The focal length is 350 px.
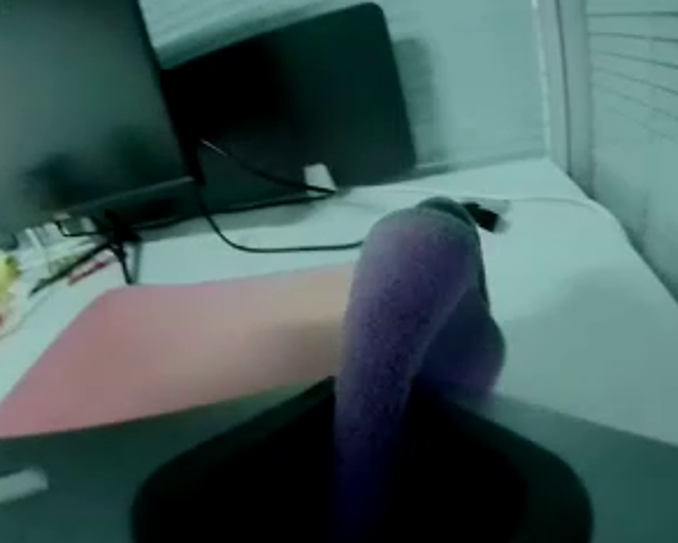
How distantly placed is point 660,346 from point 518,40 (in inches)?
16.65

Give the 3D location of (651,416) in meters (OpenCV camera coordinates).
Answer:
(0.181, 0.095, 0.161)

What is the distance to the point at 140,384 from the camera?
0.32 metres

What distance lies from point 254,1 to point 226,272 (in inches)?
15.90

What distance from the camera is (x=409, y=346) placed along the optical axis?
9.7 cm

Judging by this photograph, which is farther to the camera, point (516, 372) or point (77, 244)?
point (77, 244)

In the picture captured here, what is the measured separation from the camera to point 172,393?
302 millimetres

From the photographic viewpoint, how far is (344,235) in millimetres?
450

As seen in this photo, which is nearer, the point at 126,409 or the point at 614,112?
the point at 126,409

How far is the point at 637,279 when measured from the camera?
23.6cm

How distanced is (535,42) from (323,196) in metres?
0.40

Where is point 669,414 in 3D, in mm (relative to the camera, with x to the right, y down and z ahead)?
(192, 95, 156)

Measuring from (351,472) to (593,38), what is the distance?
0.53m

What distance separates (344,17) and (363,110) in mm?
128

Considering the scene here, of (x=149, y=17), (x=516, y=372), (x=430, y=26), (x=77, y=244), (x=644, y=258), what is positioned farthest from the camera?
(x=77, y=244)

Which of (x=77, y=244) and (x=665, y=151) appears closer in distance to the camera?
(x=665, y=151)

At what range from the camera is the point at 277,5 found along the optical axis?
1.412 feet

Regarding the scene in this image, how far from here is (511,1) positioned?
0.35 metres

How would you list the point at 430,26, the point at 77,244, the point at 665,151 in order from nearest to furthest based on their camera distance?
the point at 665,151 → the point at 430,26 → the point at 77,244

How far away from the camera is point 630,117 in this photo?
302 mm

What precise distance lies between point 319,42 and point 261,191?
261 millimetres

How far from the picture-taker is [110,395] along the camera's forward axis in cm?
31.8

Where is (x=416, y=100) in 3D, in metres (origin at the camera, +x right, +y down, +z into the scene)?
(0.114, -0.252, 0.473)
